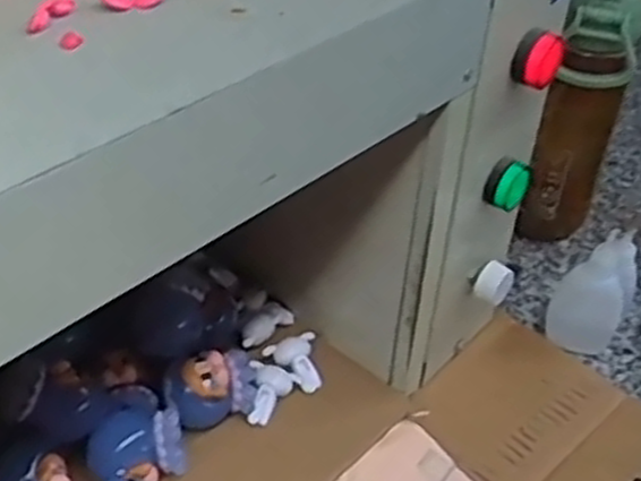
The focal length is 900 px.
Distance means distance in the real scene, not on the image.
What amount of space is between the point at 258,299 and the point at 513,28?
0.814ft

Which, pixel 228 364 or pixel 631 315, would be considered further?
pixel 631 315

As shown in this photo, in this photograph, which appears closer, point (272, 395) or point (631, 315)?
point (272, 395)

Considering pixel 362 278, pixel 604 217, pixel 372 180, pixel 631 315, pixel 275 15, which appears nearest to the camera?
pixel 275 15

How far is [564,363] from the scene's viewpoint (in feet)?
1.910

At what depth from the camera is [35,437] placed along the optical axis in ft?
1.466

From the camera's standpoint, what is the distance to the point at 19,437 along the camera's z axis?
0.445 m

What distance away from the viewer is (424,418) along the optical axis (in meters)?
0.531

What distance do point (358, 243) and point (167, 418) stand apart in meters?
0.146

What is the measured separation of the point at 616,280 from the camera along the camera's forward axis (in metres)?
0.572

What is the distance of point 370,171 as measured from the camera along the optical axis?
18.82 inches

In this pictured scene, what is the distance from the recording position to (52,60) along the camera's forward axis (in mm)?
304

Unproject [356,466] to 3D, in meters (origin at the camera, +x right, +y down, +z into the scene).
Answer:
(0.020, 0.126, 0.502)

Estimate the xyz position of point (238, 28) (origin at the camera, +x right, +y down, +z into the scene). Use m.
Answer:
(-0.030, -0.078, 0.329)

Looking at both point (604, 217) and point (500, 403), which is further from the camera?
point (604, 217)

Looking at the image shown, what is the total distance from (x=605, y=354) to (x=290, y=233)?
22.8cm

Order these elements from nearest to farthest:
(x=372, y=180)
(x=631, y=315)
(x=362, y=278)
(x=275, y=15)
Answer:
(x=275, y=15) → (x=372, y=180) → (x=362, y=278) → (x=631, y=315)

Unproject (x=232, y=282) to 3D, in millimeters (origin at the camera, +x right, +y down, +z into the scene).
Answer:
(-57, 27, 584)

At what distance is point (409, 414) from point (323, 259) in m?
0.104

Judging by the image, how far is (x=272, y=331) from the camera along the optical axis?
563mm

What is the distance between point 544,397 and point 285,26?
1.063 feet

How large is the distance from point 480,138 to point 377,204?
0.066 metres

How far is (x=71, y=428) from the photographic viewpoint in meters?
0.456
